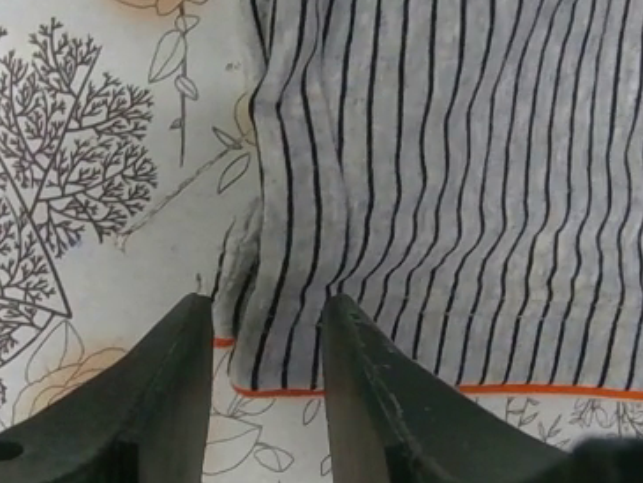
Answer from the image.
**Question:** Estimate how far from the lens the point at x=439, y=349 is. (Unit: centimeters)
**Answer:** 19.0

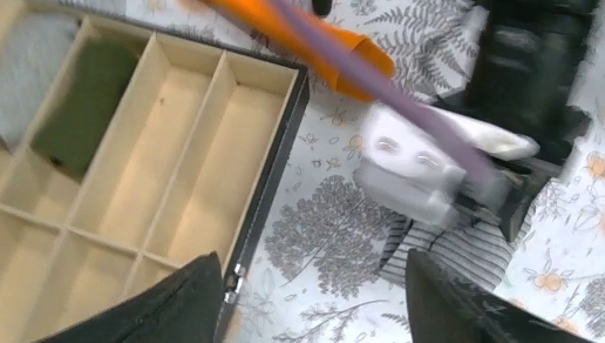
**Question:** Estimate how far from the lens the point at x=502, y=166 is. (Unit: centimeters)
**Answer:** 24.4

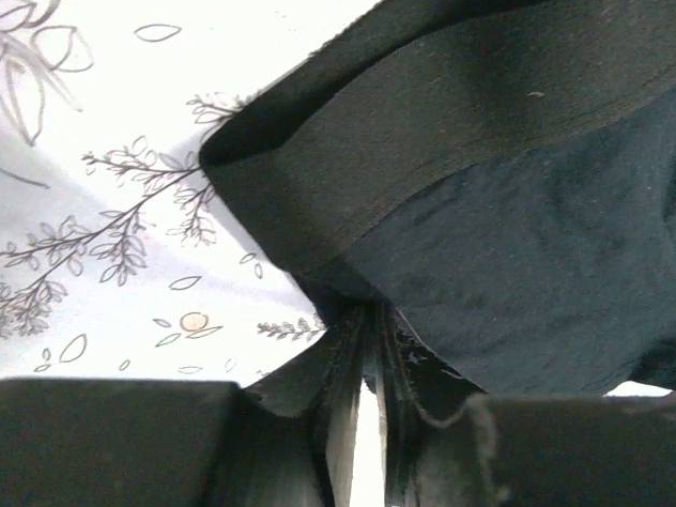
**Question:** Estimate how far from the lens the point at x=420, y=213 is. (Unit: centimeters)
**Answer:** 13.4

